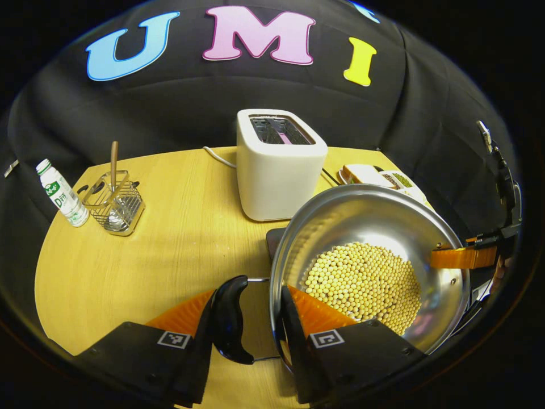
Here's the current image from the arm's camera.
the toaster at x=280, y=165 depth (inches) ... 9.4
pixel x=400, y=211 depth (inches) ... 8.1
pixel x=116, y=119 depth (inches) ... 15.3
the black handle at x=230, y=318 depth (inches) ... 3.7
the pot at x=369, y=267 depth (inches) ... 7.7
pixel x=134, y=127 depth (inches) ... 18.0
